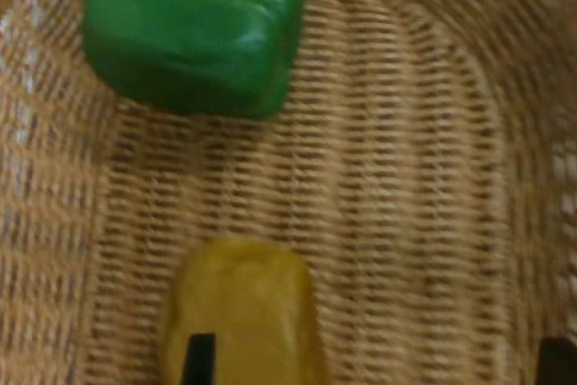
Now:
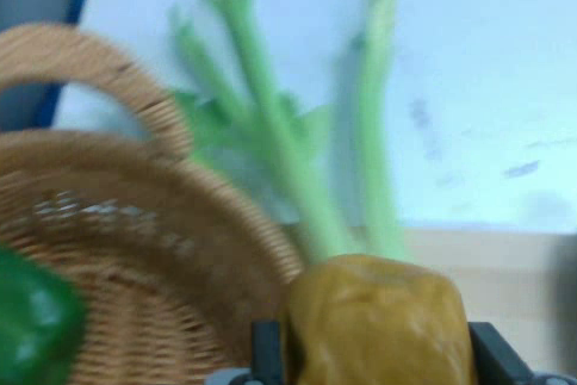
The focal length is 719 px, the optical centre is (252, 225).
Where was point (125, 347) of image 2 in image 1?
[347, 54]
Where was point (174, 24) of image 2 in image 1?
out of view
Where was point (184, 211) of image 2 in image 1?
out of view
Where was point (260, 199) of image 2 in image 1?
out of view
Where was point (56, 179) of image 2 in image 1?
out of view
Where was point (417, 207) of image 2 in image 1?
out of view
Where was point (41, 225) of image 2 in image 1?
out of view
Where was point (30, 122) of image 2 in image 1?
out of view
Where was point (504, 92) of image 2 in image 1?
out of view
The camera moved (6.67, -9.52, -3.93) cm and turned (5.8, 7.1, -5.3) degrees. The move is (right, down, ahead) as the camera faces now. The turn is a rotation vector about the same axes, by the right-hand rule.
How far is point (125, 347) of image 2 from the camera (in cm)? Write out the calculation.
Match in image 1: (347, 54)
Lens distortion: small
With the camera's turn undone = (347, 54) rotated by (-5.8, -7.1, 5.3) degrees = (268, 136)
Parallax in y = 136 - 347 = -211 px
Pixels from centre = 136 - 225 = -89 px
Depth = (focal length * move down - pixels from centre * move ahead) / parallax = (719 * (-9.52) - (-89) * (-3.93)) / (-211) = (-6844.88 - 349.77) / (-211) = -7194.65 / (-211) = 34.1 cm
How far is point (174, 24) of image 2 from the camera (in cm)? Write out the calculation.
Match in image 1: out of view, so can't triangulate
Depth: about 43.1 cm
